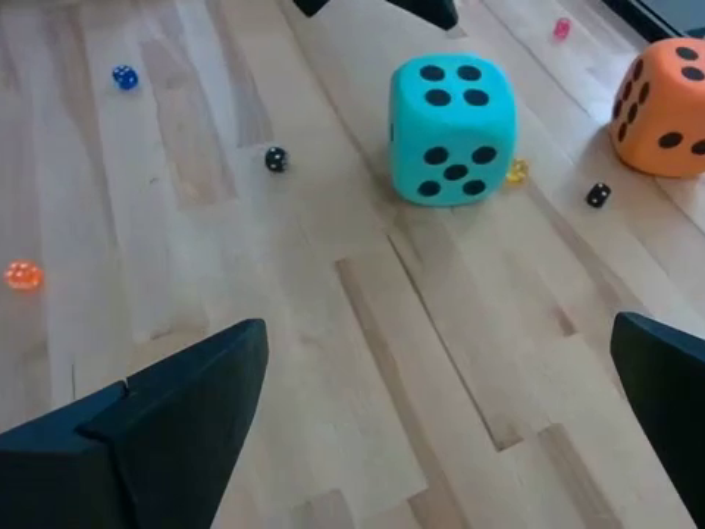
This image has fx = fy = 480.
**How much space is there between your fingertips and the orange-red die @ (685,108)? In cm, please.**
32.7 cm

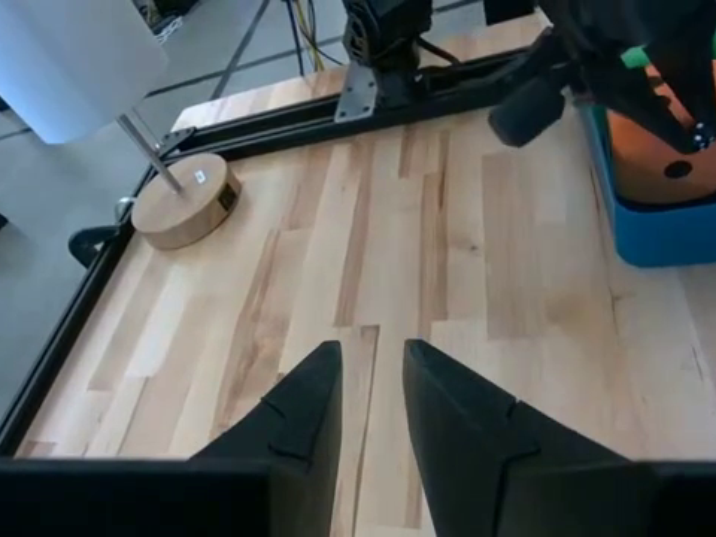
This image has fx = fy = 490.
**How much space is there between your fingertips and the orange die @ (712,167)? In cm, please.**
36.4 cm

